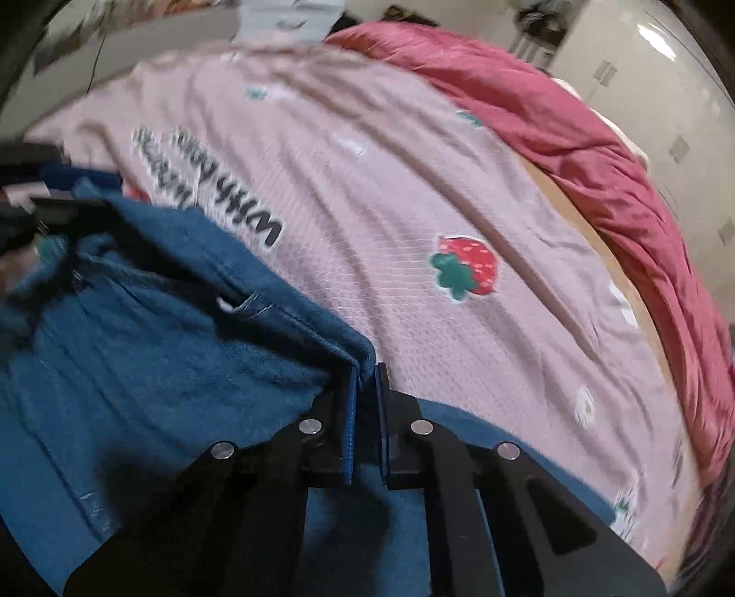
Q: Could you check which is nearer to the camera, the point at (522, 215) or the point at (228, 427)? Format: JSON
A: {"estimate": "point at (228, 427)"}
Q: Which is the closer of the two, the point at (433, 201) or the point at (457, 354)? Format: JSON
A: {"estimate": "point at (457, 354)"}
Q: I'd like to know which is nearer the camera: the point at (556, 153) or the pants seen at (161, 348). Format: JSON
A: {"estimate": "pants seen at (161, 348)"}
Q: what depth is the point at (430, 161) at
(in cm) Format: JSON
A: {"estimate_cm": 22.8}
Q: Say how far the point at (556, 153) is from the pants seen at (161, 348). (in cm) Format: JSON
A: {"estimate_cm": 62.9}
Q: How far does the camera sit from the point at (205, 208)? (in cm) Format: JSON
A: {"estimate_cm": 15.2}
